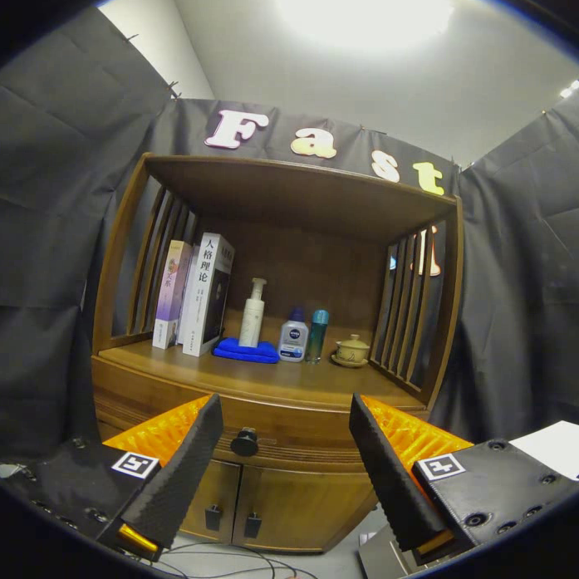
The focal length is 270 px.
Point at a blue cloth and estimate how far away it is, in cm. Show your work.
Location: (260, 353)
Endpoints: (216, 346), (277, 353)
Size in the image = sqrt((277 - 216)**2 + (353 - 346)**2) = 61 px
Physical size ~ 12.7 cm
Depth = focal length * physical size / size in the image = 270 * 12.7 / 61 = 56.2 cm
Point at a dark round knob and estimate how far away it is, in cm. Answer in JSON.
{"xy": [245, 443], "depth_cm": 28.6}
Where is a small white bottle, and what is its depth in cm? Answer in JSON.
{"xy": [293, 331], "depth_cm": 59.4}
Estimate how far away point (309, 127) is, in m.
1.270
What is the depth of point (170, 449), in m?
0.081
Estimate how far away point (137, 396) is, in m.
0.324
